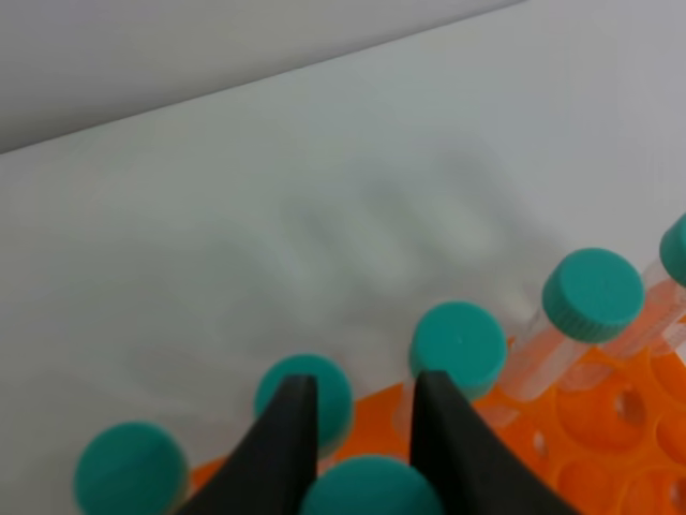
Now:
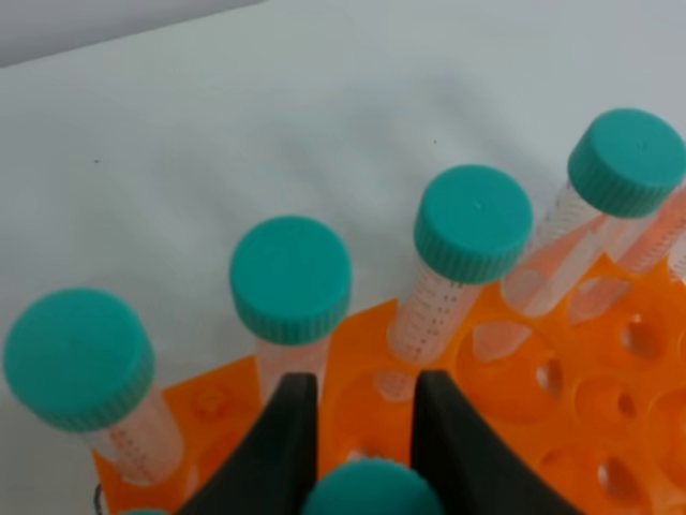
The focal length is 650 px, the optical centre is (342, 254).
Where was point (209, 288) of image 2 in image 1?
[242, 345]
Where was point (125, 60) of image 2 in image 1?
[167, 130]
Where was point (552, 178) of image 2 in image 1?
[558, 238]
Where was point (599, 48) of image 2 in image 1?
[606, 109]
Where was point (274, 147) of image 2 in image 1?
[301, 211]
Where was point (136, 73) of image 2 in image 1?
[177, 143]
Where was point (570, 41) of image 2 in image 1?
[578, 102]
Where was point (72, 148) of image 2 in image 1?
[120, 215]
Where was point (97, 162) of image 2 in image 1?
[142, 227]
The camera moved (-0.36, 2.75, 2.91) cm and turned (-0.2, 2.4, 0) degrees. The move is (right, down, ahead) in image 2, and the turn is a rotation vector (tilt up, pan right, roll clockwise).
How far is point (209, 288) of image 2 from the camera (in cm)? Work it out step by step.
In image 1: (242, 345)
Lens distortion: small
Corrected for the turn = (242, 345) rotated by (0.2, -2.4, 0) degrees = (214, 343)
Shift in y = 343 − 288 = 55 px
Pixels from centre = 343 − 254 = 89 px
Depth = (focal length × move down − pixels from centre × move ahead) ÷ shift = (650 × 2.75 − 89 × 2.91) ÷ 55 = (1787.5 − 258.99) ÷ 55 = 1528.51 ÷ 55 = 27.8 cm
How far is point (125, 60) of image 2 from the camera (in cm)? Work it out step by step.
In image 1: (167, 130)
Lens distortion: small
Corrected for the turn = (167, 130) rotated by (0.2, -2.4, 0) degrees = (137, 126)
Shift in y = 126 − 60 = 66 px
Pixels from centre = 126 − 254 = -128 px
Depth = (focal length × move down − pixels from centre × move ahead) ÷ shift = (650 × 2.75 − (-128) × 2.91) ÷ 66 = (1787.5 − (-372.48)) ÷ 66 = 2159.98 ÷ 66 = 32.7 cm
